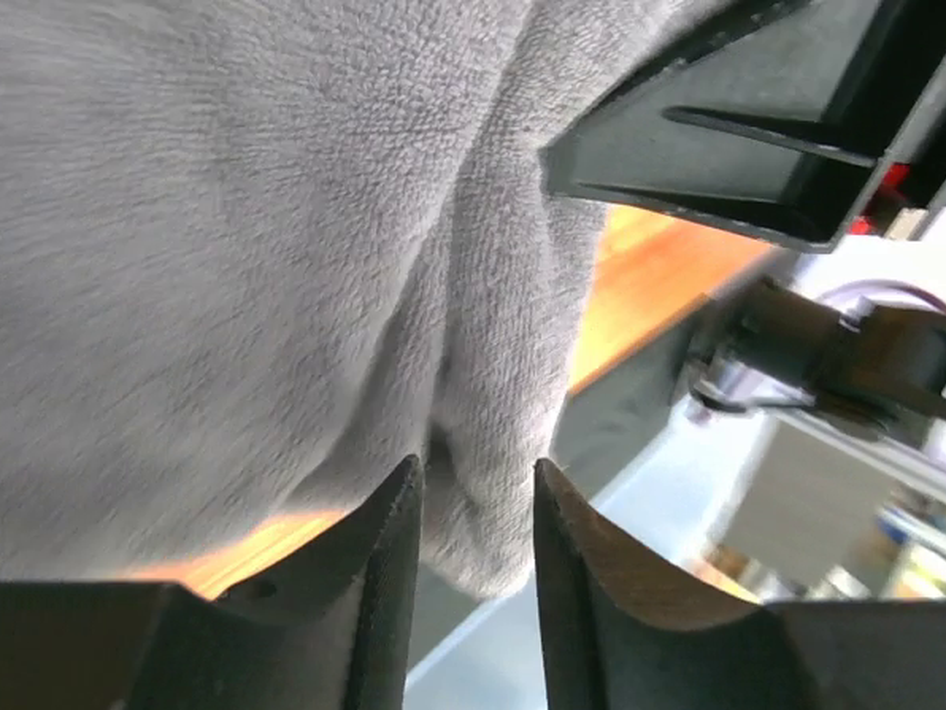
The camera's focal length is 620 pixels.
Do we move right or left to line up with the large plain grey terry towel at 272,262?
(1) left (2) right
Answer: 1
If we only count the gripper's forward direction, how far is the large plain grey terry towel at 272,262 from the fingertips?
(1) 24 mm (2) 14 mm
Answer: 1
